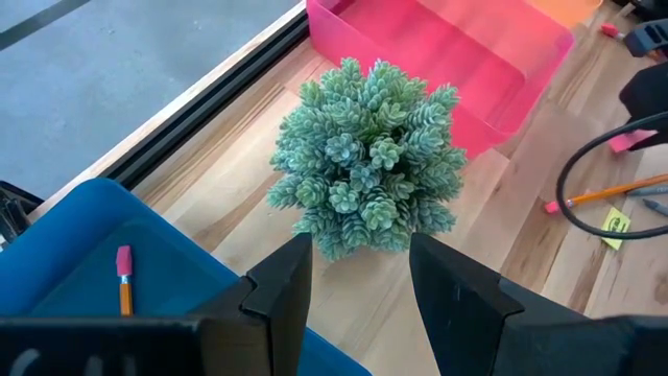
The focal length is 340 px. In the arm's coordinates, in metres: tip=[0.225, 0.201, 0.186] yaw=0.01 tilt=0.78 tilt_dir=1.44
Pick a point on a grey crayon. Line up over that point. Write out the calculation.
Grey crayon: at (643, 189)
Where the gripper would land: (318, 307)
Gap right in the image ≈ 0.372 m
Gap up in the image ≈ 0.131 m
Image right, in the arm's axes = (cos(yaw), sin(yaw)) = (cos(0.01), sin(0.01)) = (1.000, 0.010)
Image up, in the arm's axes = (-sin(yaw), cos(yaw)) = (-0.010, 1.000)
Move = gap right * image right + gap up * image up = 0.372 * (1.000, 0.010) + 0.131 * (-0.010, 1.000) = (0.371, 0.135) m
New position = tip + move = (0.225, 0.201) + (0.371, 0.135) = (0.596, 0.336) m
Length of the move = sqrt(0.371^2 + 0.135^2) = 0.395 m
Already lined up (within 0.02 m)? 0.395 >= 0.02, so no
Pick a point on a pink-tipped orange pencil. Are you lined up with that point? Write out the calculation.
Pink-tipped orange pencil: at (123, 256)
Where the gripper would land: (318, 307)
Gap right in the image ≈ -0.163 m
Gap up in the image ≈ 0.037 m
Image right, in the arm's axes = (cos(yaw), sin(yaw)) = (cos(0.01), sin(0.01)) = (1.000, 0.010)
Image up, in the arm's axes = (-sin(yaw), cos(yaw)) = (-0.010, 1.000)
Move = gap right * image right + gap up * image up = -0.163 * (1.000, 0.010) + 0.037 * (-0.010, 1.000) = (-0.163, 0.035) m
New position = tip + move = (0.225, 0.201) + (-0.163, 0.035) = (0.062, 0.236) m
Length of the move = sqrt((-0.163)^2 + 0.035^2) = 0.167 m
Lined up (within 0.02 m)? 0.167 >= 0.02, so no
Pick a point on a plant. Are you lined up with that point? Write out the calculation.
Plant: at (370, 162)
Where the gripper would land: (318, 307)
Gap right in the image ≈ 0.019 m
Gap up in the image ≈ 0.072 m
Image right, in the arm's axes = (cos(yaw), sin(yaw)) = (cos(0.01), sin(0.01)) = (1.000, 0.010)
Image up, in the arm's axes = (-sin(yaw), cos(yaw)) = (-0.010, 1.000)
Move = gap right * image right + gap up * image up = 0.019 * (1.000, 0.010) + 0.072 * (-0.010, 1.000) = (0.018, 0.072) m
New position = tip + move = (0.225, 0.201) + (0.018, 0.072) = (0.243, 0.273) m
Length of the move = sqrt(0.018^2 + 0.072^2) = 0.074 m
Lined up (within 0.02 m)? 0.074 >= 0.02, so no
